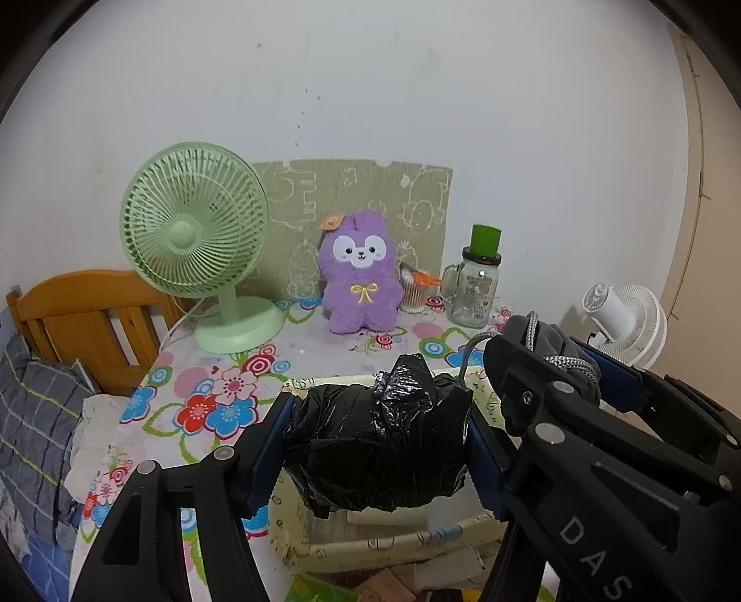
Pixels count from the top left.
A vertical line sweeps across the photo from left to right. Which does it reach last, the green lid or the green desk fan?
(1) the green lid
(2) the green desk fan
(1) the green lid
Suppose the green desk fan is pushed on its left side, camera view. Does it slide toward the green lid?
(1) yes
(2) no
(1) yes
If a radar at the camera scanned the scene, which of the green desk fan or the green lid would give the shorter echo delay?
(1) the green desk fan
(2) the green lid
(1) the green desk fan
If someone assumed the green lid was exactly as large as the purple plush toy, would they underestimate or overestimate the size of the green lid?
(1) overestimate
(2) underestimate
(1) overestimate
